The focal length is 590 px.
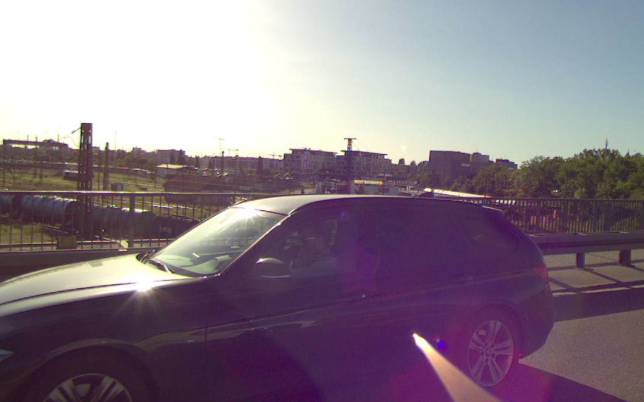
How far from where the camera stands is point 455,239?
14.2 feet

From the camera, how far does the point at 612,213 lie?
15763mm

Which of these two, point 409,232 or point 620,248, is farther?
point 620,248

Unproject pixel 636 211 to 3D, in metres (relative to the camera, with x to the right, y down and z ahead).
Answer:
(8.93, 0.29, 16.58)

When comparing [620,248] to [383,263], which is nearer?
[383,263]

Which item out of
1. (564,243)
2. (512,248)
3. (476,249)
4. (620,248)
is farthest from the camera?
(620,248)

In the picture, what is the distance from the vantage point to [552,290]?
4.74 m

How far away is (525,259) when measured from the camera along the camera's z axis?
15.2 ft

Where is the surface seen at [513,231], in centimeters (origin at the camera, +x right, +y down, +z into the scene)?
(153, 23, 467)

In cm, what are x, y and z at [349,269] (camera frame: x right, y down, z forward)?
(18, 42, 380)

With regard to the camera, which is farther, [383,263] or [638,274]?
[638,274]

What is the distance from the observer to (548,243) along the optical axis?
4823 mm

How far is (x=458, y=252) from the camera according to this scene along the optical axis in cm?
433

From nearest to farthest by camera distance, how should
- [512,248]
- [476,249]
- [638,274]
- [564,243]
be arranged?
[476,249], [512,248], [564,243], [638,274]

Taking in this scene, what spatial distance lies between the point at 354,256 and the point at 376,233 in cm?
21

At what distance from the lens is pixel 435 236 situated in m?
4.61

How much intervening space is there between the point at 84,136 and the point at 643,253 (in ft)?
70.8

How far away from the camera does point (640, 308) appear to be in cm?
720

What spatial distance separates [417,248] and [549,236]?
1.29 meters

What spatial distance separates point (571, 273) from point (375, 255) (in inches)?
82.9

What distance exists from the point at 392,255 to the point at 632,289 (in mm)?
6474

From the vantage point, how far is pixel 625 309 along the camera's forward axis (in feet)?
23.5

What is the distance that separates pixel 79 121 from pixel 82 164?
1.76 metres
